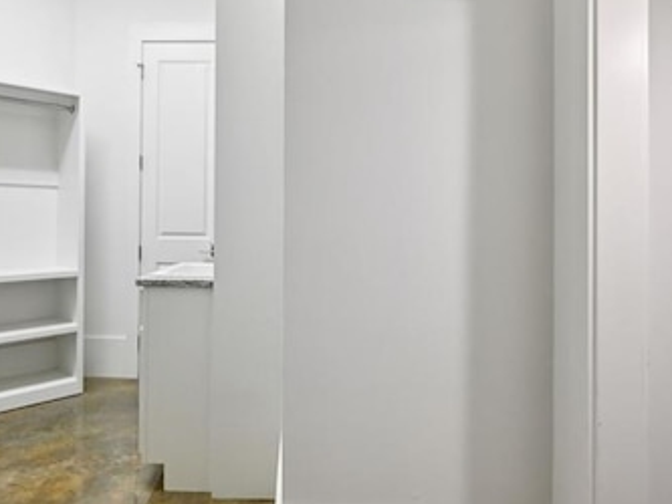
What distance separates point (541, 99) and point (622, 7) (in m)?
0.28

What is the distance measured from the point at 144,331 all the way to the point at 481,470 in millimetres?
1277

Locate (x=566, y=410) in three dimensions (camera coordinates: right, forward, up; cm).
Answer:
(58, 156, -40)

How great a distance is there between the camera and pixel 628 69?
4.53 feet

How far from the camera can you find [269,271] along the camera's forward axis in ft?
6.79

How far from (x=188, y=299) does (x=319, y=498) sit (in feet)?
2.93

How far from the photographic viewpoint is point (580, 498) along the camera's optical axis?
4.89 ft

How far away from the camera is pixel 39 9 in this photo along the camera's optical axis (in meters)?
3.19

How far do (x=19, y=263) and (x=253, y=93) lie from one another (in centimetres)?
213

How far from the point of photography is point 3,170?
309 cm

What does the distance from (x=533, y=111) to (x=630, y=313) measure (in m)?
0.57

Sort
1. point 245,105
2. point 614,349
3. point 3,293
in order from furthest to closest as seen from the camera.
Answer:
point 3,293, point 245,105, point 614,349

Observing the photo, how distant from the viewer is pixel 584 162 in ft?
4.68

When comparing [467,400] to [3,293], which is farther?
[3,293]

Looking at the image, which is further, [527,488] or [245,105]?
[245,105]

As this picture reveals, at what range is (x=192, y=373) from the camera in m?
2.14

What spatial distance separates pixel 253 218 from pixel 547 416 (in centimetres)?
112

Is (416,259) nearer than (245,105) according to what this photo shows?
Yes

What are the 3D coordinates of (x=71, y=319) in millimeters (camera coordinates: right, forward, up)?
(-1607, 3209, -406)

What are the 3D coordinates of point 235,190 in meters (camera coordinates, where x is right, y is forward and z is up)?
(-0.38, 2.02, 0.23)

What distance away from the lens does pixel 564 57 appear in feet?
4.91

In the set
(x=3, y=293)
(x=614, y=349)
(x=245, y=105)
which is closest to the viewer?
(x=614, y=349)

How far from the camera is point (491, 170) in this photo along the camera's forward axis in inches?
61.8
